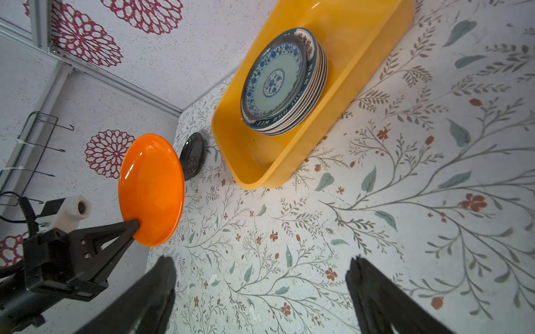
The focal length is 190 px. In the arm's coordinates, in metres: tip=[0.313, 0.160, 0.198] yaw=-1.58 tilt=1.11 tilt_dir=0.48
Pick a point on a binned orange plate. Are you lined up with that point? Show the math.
Binned orange plate: pixel (151, 179)
Spot straight below the gripper: (373, 261)
Error right in the picture ≈ -0.249 m
Error up in the picture ≈ 0.112 m
Picture right, in the arm's axes = (cos(yaw), sin(yaw)) = (cos(-1.58), sin(-1.58)) = (-0.009, -1.000)
Picture up, in the arm's axes = (-sin(yaw), cos(yaw)) = (1.000, -0.009)
Move = error right * picture right + error up * picture up = -0.249 * (-0.009, -1.000) + 0.112 * (1.000, -0.009) = (0.114, 0.248) m
New position = tip + move = (0.313, 0.160) + (0.114, 0.248) = (0.427, 0.408) m
Distance to move = sqrt(0.114^2 + 0.248^2) = 0.273 m
Lined up (within 0.02 m)? 0.273 >= 0.02, so no
